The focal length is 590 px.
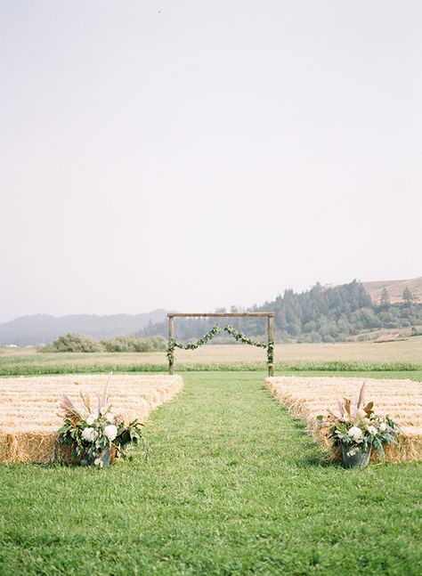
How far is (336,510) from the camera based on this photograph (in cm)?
538

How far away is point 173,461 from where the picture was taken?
301 inches

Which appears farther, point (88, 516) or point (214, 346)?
point (214, 346)

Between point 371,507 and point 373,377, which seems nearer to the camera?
point 371,507

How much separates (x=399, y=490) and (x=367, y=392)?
7.63 metres

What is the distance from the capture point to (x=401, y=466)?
23.6 feet

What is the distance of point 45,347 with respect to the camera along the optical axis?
171 ft

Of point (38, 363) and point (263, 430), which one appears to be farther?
point (38, 363)

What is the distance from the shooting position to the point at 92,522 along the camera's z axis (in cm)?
520

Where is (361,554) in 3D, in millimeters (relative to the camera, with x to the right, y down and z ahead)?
(1132, 2010, 4438)

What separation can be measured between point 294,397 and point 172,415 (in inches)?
103

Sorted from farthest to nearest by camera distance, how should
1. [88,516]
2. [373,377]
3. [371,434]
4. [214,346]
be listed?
[214,346] > [373,377] > [371,434] > [88,516]

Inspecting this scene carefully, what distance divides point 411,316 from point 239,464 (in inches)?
2952

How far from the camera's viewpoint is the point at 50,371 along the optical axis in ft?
93.2

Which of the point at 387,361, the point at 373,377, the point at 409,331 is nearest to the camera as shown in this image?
the point at 373,377

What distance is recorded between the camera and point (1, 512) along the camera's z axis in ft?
18.1

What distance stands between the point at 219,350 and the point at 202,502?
44.1 meters

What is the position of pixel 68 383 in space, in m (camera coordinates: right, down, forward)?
(-4.11, 2.74, 16.92)

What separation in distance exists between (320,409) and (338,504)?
15.0ft

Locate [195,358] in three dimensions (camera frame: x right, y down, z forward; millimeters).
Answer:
(-909, 4106, 34312)

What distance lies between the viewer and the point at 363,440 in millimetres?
7074

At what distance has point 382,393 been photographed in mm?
13164

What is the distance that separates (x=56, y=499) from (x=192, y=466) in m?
1.98
